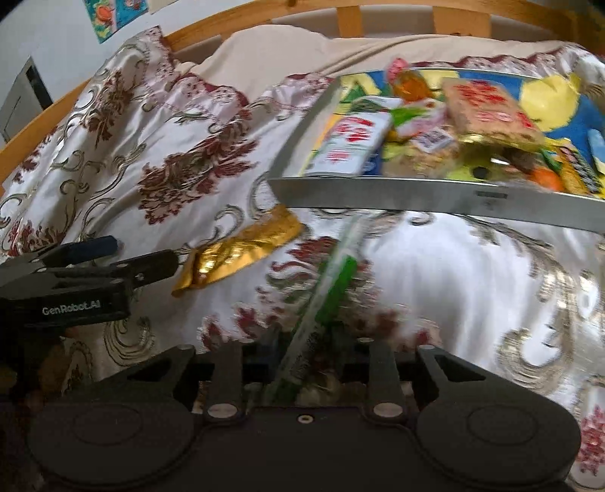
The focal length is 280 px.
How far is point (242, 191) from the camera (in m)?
0.278
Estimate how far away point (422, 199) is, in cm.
18.9
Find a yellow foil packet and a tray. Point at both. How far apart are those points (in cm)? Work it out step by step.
Yellow foil packet: at (207, 265), depth ≈ 19.6 cm
Tray: at (364, 192), depth ≈ 20.6 cm
Gap across the image ≈ 12.7 cm
Depth gap = 20.6 - 19.6 = 1.0 cm
Distance = sqrt(gap across the image^2 + depth gap^2) = sqrt(12.7^2 + 1.0^2) = 12.7 cm
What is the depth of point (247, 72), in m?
0.415
